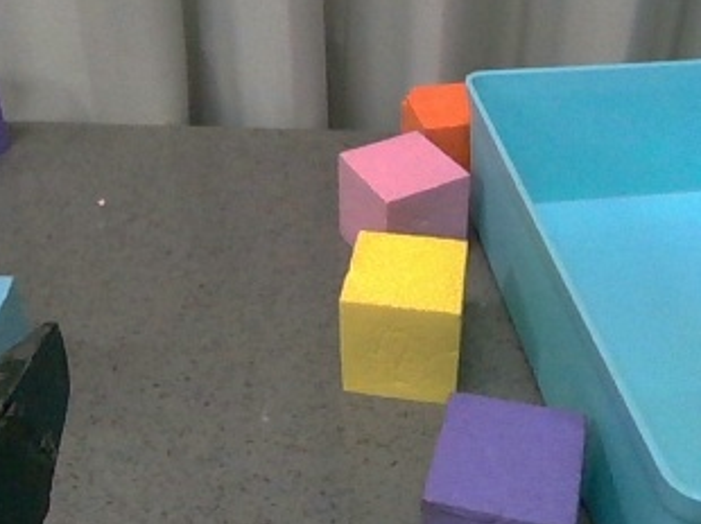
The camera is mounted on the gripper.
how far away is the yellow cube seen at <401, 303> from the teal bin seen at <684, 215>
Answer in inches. 10.6
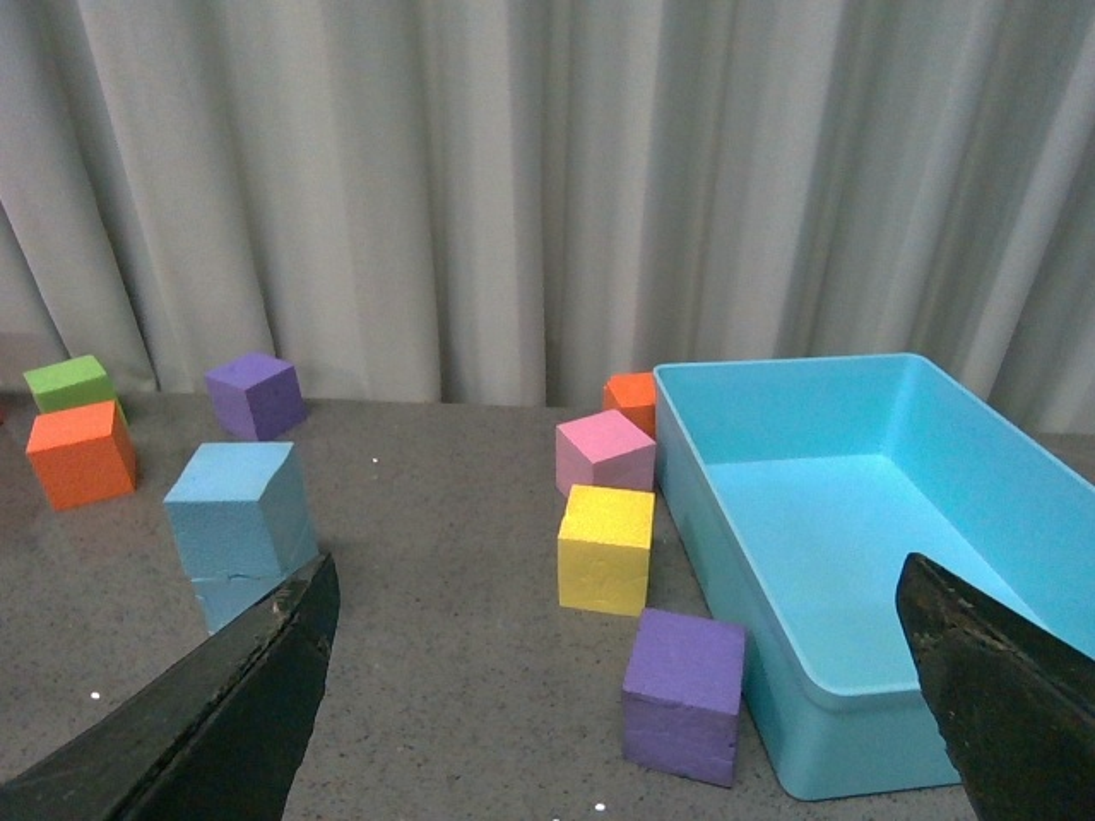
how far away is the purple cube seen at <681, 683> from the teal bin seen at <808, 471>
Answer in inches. 12.9
